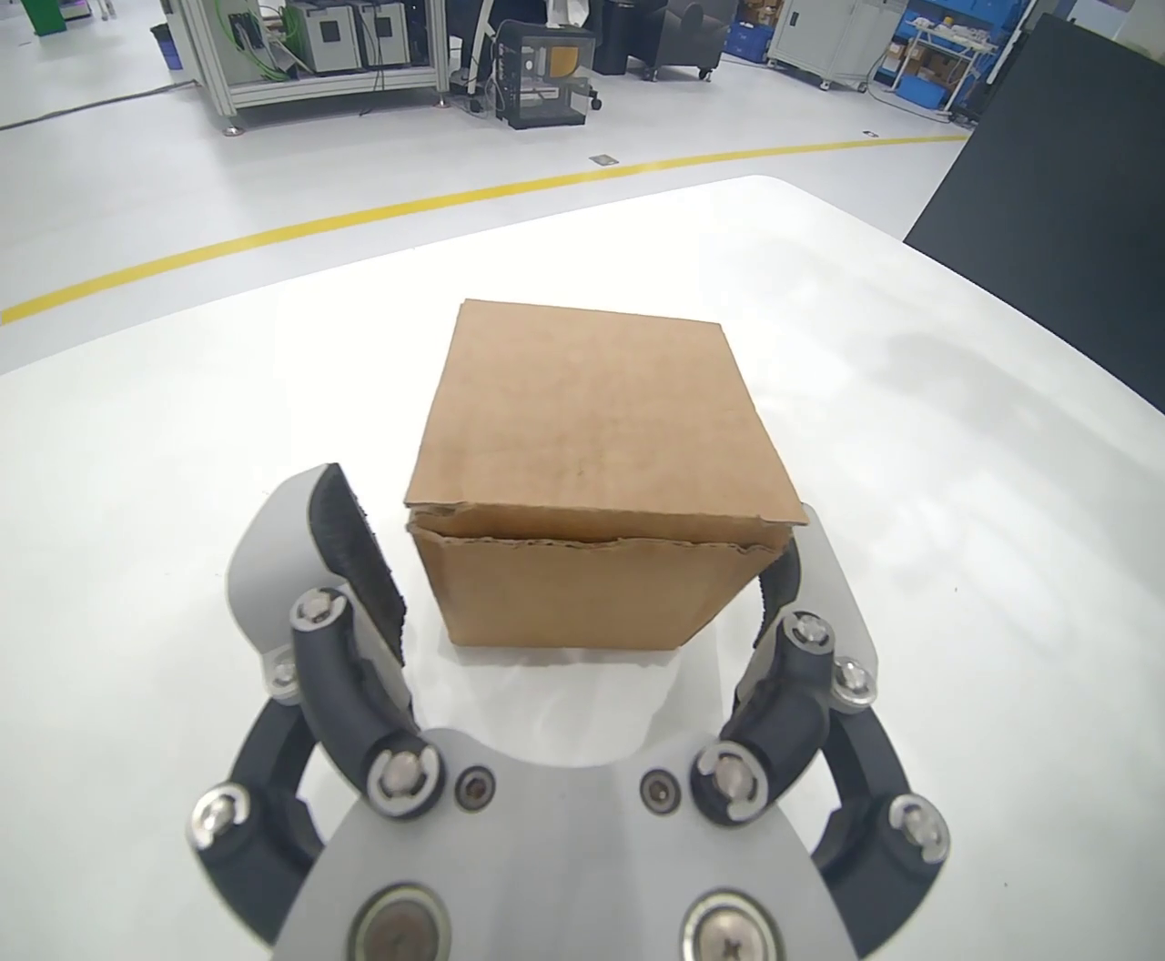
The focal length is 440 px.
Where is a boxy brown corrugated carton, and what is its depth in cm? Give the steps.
Pixel: (601, 485)
Edge pixels: (415, 468), (798, 498)
Span in the image = √((798 - 415)² + (498 - 468)²) = 384 px
Actual span ≈ 8.1 cm
Distance from the camera = focal length × actual span / span in the image = 440 × 8.1 / 384 = 9.3 cm
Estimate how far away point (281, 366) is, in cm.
22.5
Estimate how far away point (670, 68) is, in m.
3.791
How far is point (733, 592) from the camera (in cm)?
11.3
